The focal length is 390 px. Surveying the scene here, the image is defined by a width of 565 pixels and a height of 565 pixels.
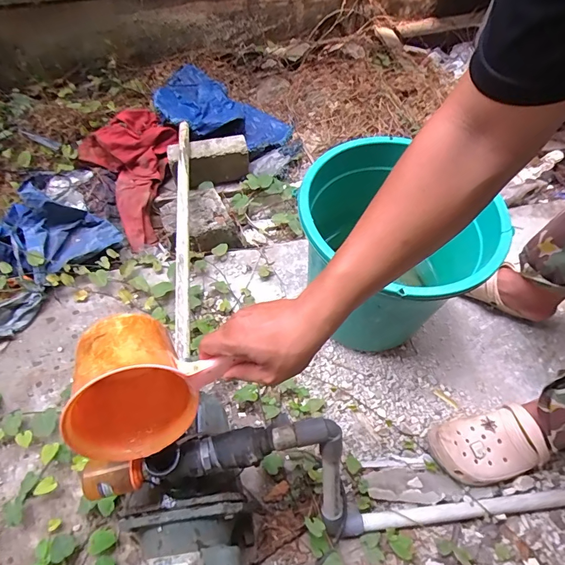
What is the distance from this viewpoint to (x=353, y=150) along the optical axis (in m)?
0.720

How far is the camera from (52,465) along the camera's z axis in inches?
27.68

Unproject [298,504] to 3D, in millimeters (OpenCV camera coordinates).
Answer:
(28, 391, 678)

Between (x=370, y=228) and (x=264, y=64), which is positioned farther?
(x=264, y=64)

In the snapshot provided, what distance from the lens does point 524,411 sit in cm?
68.9

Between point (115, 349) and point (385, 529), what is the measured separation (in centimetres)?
55.1

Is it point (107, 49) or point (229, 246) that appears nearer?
point (229, 246)

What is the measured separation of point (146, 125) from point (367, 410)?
3.037ft

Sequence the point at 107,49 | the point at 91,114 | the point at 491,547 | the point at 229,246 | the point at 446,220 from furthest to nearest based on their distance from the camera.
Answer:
the point at 107,49 → the point at 91,114 → the point at 229,246 → the point at 491,547 → the point at 446,220

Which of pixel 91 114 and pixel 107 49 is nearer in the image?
pixel 91 114

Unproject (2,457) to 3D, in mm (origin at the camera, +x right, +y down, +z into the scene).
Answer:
(-517, 322, 712)

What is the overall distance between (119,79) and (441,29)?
3.733 feet

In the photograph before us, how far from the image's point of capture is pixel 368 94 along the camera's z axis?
1.216 metres

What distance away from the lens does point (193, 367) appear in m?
0.435

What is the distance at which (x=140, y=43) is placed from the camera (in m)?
1.228

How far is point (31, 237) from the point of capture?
2.933 feet

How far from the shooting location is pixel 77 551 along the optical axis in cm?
63.9

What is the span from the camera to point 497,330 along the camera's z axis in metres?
0.883

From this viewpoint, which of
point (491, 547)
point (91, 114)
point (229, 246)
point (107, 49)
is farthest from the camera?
point (107, 49)

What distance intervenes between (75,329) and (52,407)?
6.91 inches

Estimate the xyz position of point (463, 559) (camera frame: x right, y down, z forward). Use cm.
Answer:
(30.0, 46.1, 64.1)

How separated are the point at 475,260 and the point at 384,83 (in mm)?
866

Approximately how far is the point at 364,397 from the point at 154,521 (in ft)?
1.435
